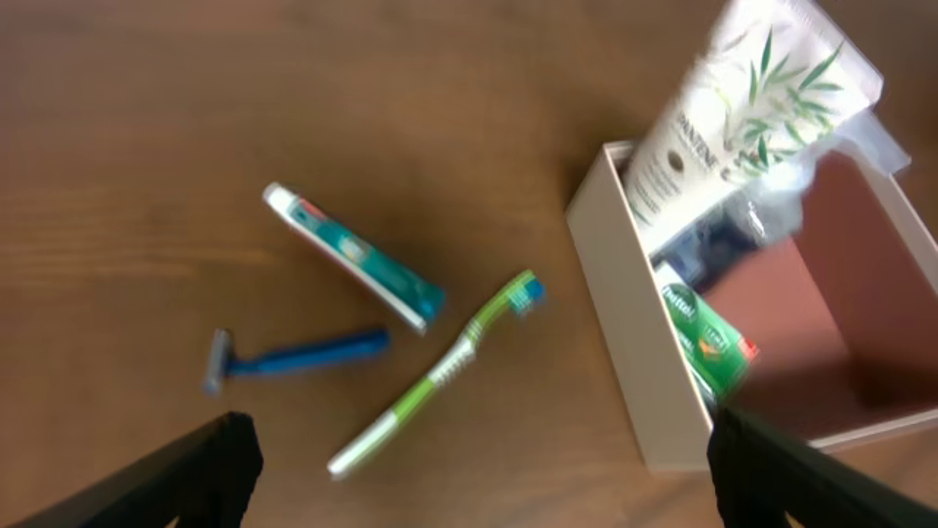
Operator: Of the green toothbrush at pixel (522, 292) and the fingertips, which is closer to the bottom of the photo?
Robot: The fingertips are closer to the bottom edge than the green toothbrush at pixel (522, 292).
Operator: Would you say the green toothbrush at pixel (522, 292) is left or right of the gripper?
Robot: To center on the green toothbrush, the arm must translate right.
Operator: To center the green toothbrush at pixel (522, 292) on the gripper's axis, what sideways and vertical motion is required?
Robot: Aligning the claw with the green toothbrush at pixel (522, 292) in the gripper's frame takes 36 millimeters to the right and 97 millimeters down.
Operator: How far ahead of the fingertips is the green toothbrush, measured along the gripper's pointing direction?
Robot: Counting only the direction the gripper points, the green toothbrush is ahead of the jaw tips by 230 millimeters.
